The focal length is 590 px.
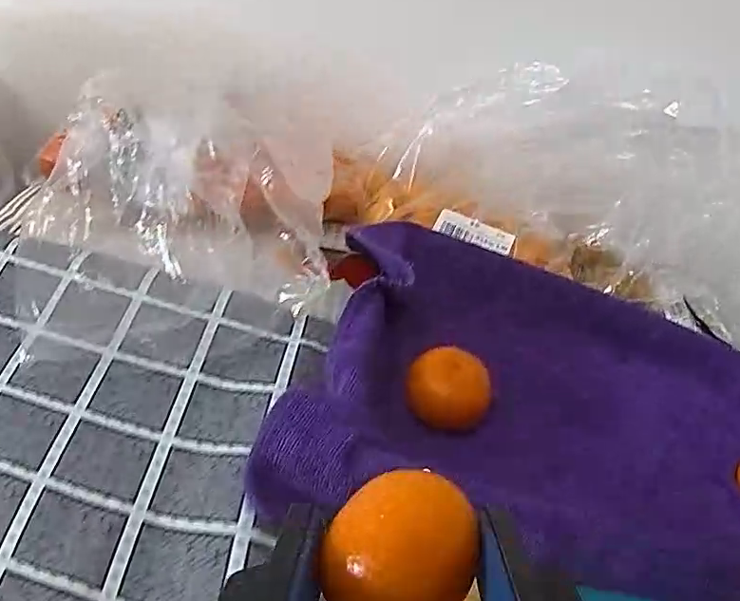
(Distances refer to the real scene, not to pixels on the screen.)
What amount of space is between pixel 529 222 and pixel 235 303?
24.0 centimetres

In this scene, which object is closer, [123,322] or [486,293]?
[123,322]

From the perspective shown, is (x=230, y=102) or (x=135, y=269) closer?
(x=135, y=269)

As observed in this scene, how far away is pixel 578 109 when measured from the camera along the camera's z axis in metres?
0.406

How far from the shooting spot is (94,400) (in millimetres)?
236

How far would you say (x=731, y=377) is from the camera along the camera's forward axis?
1.229 feet

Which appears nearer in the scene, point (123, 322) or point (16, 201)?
point (123, 322)

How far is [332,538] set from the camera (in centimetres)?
10.0

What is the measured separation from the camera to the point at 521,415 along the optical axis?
299 mm

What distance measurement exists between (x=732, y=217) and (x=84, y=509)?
50.2 centimetres

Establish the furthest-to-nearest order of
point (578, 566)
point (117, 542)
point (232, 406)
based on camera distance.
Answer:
point (232, 406) → point (578, 566) → point (117, 542)

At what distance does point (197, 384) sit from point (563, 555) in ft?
0.583

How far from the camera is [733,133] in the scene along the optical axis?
451 mm

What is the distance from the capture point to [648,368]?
0.375 metres

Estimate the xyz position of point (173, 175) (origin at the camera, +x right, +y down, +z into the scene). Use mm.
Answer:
(-114, -75, 323)

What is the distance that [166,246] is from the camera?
307 millimetres

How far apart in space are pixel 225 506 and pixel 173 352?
0.304ft

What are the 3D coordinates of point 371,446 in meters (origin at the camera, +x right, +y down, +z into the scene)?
(0.001, 0.053, 0.209)

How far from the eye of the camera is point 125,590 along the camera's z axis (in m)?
0.171

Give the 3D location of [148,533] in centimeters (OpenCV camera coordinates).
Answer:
(-8.3, 8.3, 19.3)

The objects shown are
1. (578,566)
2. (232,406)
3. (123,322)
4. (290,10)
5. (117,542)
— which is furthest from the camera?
(290,10)

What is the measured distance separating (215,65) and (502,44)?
0.237 metres

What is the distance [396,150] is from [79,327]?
26.1cm
